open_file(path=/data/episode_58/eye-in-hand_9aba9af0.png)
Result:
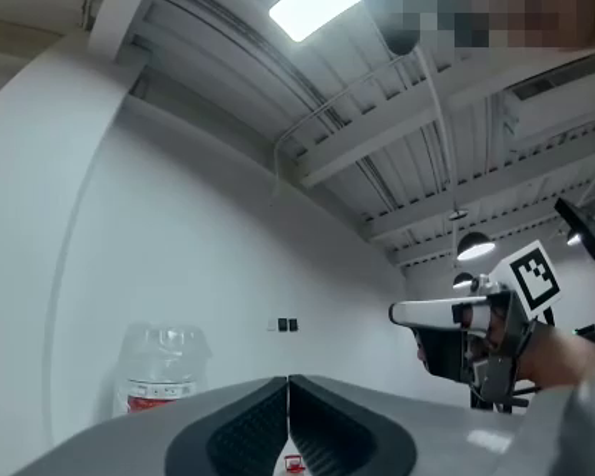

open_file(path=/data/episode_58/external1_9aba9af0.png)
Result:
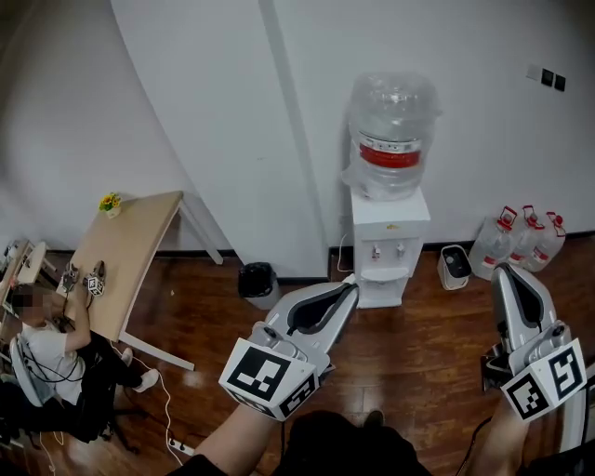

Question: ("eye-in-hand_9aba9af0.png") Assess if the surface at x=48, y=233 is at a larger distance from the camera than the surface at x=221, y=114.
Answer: No.

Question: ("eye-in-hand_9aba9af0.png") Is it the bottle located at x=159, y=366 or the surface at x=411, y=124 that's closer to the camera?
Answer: The bottle located at x=159, y=366.

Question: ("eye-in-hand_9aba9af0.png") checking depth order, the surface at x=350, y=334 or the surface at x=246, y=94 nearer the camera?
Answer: The surface at x=246, y=94.

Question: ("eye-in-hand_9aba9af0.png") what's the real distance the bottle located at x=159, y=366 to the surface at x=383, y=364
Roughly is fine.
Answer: Roughly 3.5 meters.

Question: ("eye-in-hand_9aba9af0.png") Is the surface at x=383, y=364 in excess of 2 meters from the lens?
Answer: Yes.

